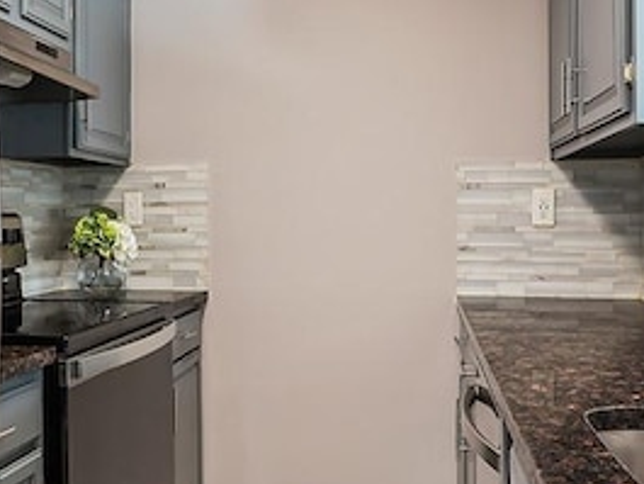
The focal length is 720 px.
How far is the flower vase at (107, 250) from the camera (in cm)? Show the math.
Endpoints: (102, 208), (102, 292)
Actual size ≈ 29.4 cm
Size in the image = 292 - 208 = 84 px
Depth = focal length × actual size / size in the image = 720 × 29.4 / 84 = 252.0 cm
